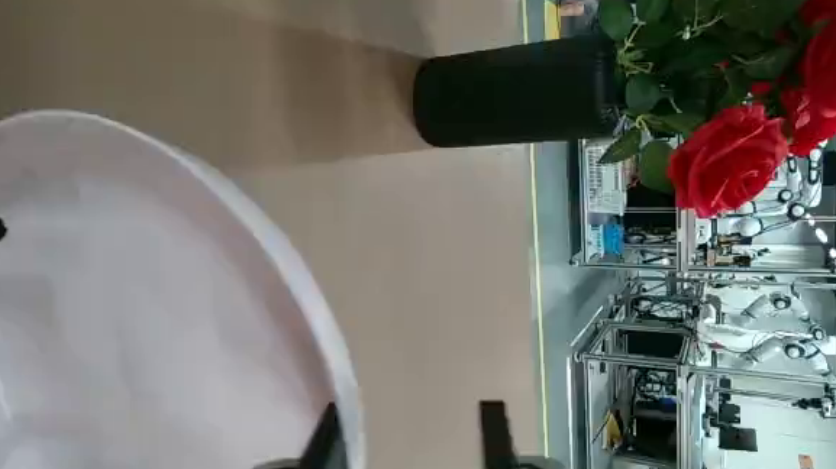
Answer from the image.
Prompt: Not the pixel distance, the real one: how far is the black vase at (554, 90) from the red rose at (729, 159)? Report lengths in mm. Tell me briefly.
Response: Straight line: 158 millimetres.

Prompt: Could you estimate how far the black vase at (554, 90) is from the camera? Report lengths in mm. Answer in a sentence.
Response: The camera is 497 millimetres from the black vase at (554, 90).

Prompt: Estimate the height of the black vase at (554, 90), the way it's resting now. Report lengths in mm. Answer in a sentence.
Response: Its top is 189 millimetres up.

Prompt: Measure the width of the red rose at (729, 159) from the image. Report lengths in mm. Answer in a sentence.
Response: I'd estimate 93 millimetres.

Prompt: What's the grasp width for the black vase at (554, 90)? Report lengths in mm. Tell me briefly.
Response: About 91 millimetres.

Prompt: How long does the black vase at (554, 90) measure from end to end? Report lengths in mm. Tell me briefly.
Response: 196 millimetres.

